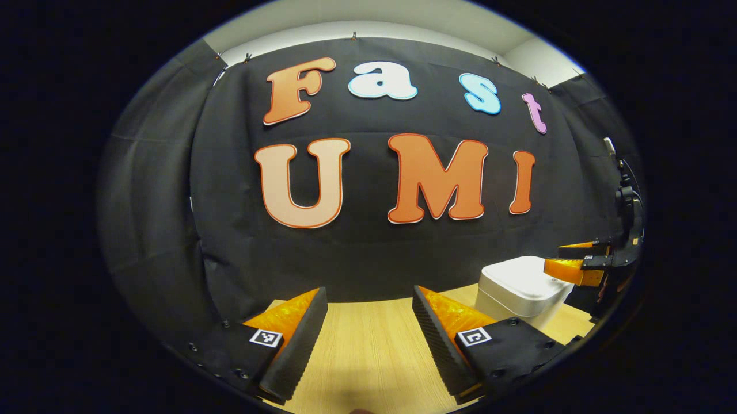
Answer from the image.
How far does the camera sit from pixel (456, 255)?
Estimated at 62.2 cm.
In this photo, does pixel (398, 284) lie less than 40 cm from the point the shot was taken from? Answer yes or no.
no
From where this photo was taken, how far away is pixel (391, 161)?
53.2 cm.
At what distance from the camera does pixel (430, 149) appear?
Pixel (430, 149) sits about 53.3 cm away.
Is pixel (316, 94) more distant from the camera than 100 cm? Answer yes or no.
no
